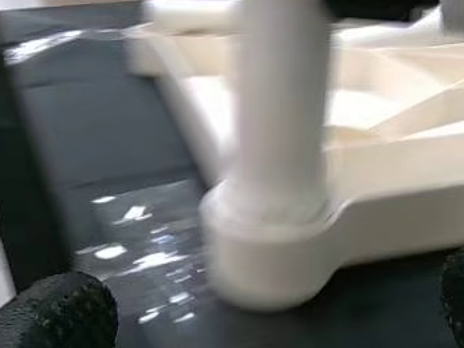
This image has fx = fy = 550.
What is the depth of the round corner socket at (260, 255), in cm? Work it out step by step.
Physical size ≈ 5.6 cm
Opposite edges: (205, 241), (331, 274)
Apparent size = √((331 - 205)² + (274 - 241)²) = 130 px
Depth = focal length × physical size / apparent size = 550 × 5.6 / 130 = 23.7 cm
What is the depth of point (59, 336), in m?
0.078
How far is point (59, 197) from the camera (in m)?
0.312
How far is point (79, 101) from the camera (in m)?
0.436
